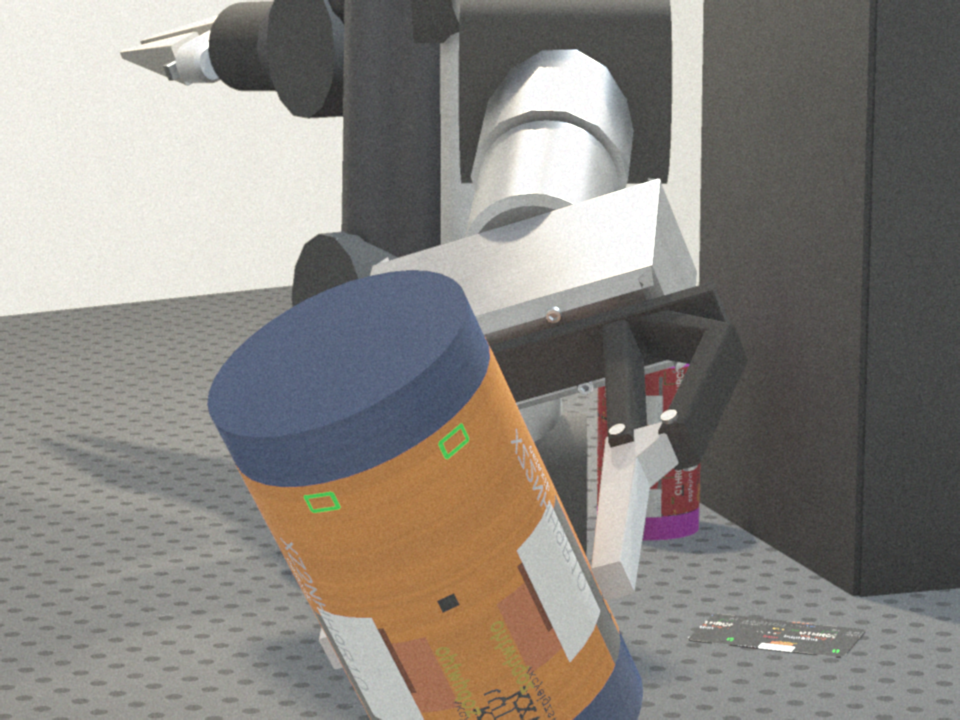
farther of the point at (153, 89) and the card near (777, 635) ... the point at (153, 89)
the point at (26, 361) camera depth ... 2.15 meters
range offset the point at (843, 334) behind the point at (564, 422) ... 0.33 meters
